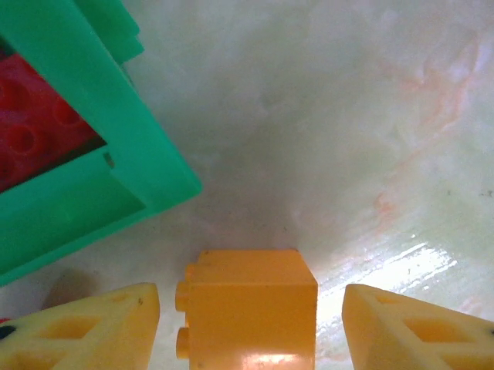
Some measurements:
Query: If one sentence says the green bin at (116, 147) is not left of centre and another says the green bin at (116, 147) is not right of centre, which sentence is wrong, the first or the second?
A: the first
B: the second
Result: A
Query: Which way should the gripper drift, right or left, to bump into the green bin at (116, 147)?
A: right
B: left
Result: B
